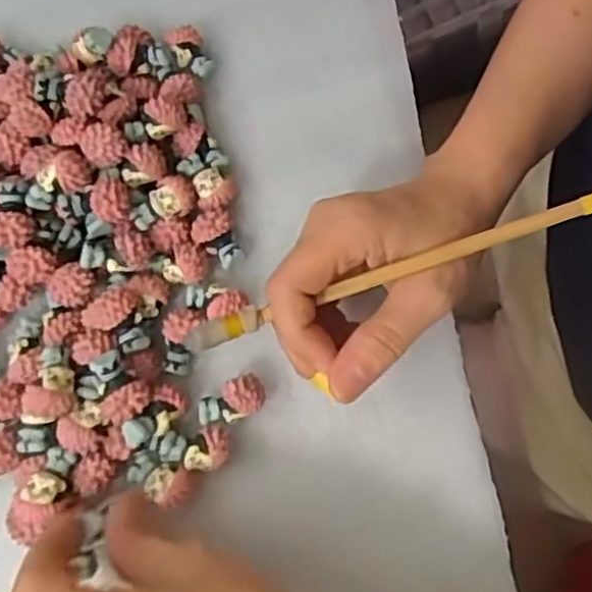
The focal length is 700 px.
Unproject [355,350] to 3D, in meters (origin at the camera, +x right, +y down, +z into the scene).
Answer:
(0.024, 0.020, 0.275)

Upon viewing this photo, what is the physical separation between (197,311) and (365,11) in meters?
0.18

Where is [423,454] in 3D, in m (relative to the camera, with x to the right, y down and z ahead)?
(0.062, 0.072, 0.338)

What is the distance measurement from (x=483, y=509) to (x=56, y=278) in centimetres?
22.2

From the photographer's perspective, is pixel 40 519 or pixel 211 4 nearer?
pixel 40 519

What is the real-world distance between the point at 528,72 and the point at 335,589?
0.844 feet

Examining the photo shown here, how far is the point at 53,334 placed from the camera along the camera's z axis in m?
0.35

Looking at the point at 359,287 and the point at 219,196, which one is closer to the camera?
the point at 359,287

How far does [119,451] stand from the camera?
0.34m

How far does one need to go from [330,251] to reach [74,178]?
13.0 centimetres

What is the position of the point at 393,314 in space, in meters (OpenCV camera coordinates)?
(0.040, 0.007, 0.280)

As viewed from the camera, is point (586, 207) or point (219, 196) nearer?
point (586, 207)

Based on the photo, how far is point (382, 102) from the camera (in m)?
0.36

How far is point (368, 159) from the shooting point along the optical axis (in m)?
0.35

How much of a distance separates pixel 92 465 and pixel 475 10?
0.92 meters

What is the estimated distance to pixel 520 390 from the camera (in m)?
0.50

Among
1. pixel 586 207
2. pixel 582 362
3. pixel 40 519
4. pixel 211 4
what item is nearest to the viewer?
pixel 586 207

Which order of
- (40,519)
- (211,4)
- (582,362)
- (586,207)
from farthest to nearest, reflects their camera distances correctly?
(582,362) > (211,4) > (40,519) > (586,207)

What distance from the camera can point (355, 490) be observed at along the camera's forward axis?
345 mm

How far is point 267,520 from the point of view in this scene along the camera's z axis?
13.81 inches

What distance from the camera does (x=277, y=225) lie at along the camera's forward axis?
0.36 metres

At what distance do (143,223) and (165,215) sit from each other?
0.01 meters

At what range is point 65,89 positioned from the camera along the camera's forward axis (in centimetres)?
34.1
